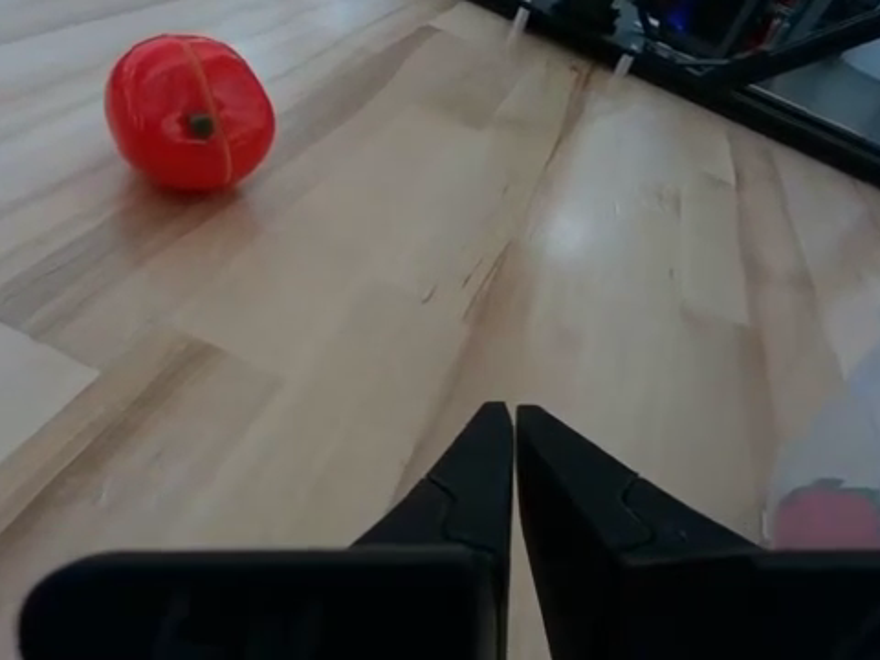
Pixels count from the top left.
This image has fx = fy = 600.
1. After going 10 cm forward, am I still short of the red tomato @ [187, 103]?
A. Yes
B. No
A
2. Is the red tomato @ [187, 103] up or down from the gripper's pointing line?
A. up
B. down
A
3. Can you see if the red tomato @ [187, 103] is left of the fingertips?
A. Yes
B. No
A
